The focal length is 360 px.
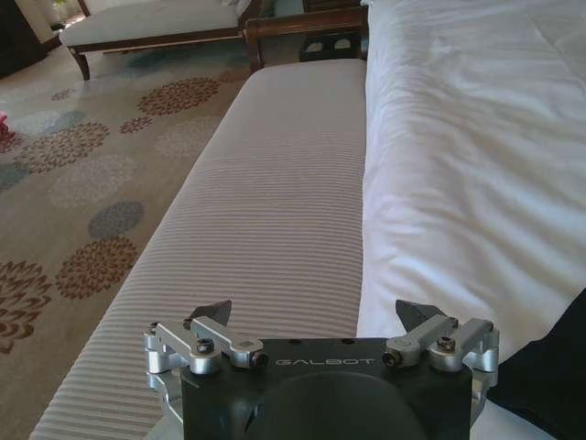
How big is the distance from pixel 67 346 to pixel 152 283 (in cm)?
69.6

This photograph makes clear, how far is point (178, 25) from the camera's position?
259.5cm

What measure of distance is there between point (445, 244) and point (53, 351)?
47.99 inches

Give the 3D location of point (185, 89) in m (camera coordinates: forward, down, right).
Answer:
(2.541, -0.957, -0.768)

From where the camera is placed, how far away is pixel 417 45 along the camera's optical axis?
33.46 inches

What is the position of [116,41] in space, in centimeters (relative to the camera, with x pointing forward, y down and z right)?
(274.5, -140.4, -136.1)

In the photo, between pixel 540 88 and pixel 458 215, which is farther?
pixel 540 88

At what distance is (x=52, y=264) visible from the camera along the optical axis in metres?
1.408

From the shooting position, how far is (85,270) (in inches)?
53.38

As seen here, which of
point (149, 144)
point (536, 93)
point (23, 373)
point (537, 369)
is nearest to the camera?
point (537, 369)

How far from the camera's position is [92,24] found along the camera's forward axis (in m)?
2.744

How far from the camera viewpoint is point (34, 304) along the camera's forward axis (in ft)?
4.147

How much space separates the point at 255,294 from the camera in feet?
1.968

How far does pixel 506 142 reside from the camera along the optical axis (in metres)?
0.519

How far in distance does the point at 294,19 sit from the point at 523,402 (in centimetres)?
139.9

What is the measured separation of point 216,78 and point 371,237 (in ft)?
8.053

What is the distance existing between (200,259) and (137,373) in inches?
8.69

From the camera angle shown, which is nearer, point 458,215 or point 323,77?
point 458,215

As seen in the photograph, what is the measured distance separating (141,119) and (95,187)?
2.276ft

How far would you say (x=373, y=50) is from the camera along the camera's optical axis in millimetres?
1070

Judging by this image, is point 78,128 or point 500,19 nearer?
point 500,19

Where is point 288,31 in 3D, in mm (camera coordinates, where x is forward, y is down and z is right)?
(1350, -727, -19)

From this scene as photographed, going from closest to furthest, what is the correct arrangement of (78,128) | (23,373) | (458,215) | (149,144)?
(458,215) < (23,373) < (149,144) < (78,128)
